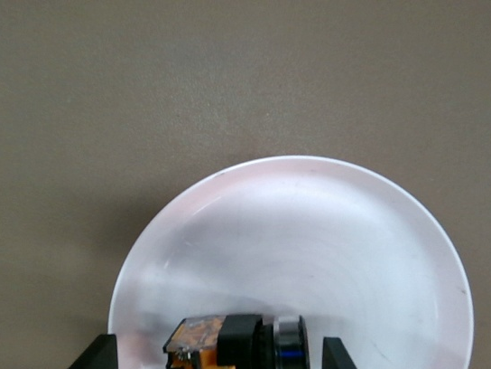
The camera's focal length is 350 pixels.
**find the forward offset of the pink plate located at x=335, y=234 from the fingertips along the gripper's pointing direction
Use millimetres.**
27 millimetres

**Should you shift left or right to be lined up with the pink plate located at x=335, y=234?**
Right

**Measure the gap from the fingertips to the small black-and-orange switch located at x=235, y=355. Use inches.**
0.3 inches

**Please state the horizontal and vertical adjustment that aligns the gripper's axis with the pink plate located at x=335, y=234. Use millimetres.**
58 millimetres right, 48 millimetres up

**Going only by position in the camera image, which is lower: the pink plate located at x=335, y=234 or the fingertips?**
The fingertips

